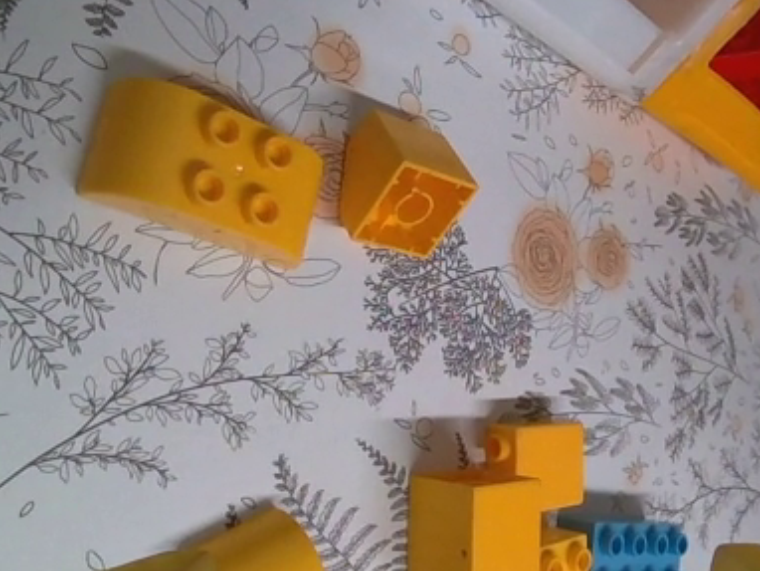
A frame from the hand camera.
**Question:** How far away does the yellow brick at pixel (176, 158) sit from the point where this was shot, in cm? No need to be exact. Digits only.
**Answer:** 19

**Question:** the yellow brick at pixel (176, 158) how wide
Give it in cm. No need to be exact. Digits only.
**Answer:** 3

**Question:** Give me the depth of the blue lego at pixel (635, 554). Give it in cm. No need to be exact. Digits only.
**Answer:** 31

